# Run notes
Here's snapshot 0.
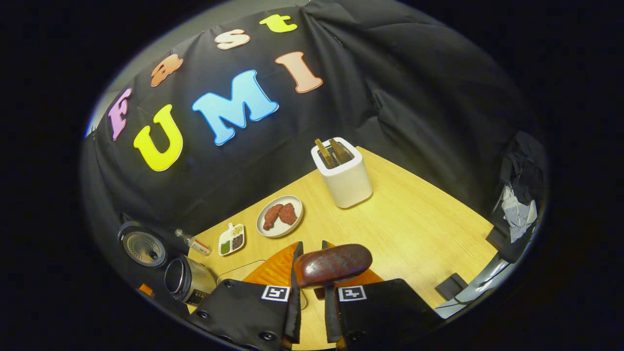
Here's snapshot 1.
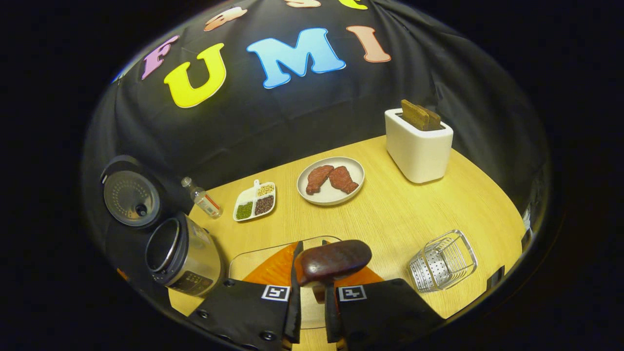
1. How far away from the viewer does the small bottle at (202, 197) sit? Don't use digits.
forty-four centimetres
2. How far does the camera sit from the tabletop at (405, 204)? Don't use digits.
thirty-two centimetres
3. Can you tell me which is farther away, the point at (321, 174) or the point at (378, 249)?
the point at (321, 174)
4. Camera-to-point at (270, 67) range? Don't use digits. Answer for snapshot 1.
forty-eight centimetres
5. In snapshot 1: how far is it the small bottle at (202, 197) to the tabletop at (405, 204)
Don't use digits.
sixty-one centimetres
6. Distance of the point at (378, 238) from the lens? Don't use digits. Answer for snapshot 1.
twenty-eight centimetres
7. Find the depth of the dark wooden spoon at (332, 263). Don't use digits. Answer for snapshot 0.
seven centimetres
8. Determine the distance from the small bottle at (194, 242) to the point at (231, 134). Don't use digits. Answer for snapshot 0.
sixty-two centimetres
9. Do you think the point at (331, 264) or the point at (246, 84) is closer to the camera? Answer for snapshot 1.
the point at (331, 264)
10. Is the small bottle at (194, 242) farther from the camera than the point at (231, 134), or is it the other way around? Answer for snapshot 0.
the point at (231, 134)
